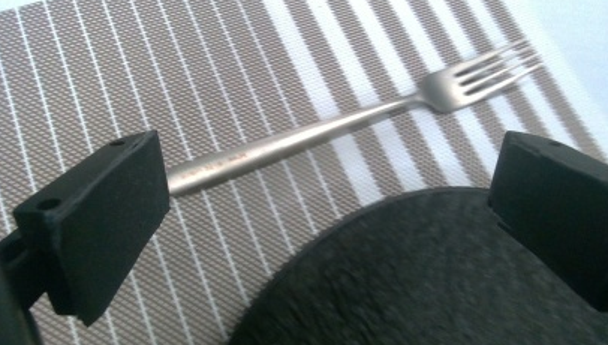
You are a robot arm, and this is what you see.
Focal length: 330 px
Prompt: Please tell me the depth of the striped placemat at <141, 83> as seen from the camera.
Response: 15.4 centimeters

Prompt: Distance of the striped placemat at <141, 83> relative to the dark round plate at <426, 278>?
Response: 15.3 centimeters

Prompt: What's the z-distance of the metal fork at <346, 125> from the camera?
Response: 15.9 centimeters

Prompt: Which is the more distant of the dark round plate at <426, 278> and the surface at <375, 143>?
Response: the surface at <375, 143>

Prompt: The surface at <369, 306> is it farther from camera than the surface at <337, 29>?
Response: no

